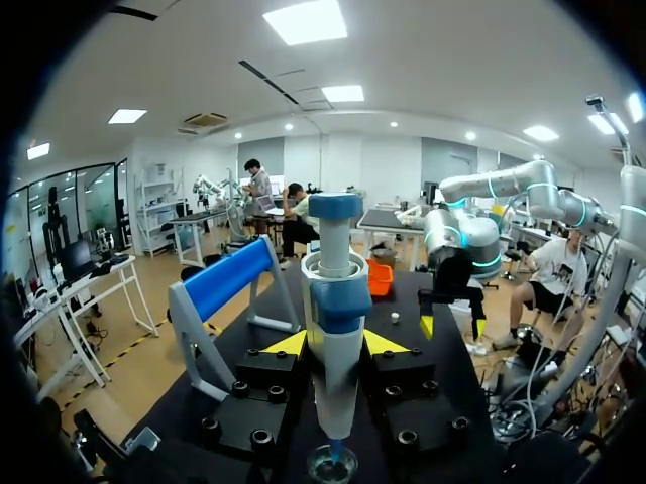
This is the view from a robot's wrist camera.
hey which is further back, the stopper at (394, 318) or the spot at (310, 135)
spot at (310, 135)

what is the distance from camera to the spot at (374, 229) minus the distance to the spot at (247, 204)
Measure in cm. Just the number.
-125

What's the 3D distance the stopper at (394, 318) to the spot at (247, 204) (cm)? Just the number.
324

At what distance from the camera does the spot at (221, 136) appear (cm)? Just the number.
427

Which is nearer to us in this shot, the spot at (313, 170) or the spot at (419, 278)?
spot at (419, 278)

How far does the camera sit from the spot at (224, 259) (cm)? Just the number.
35

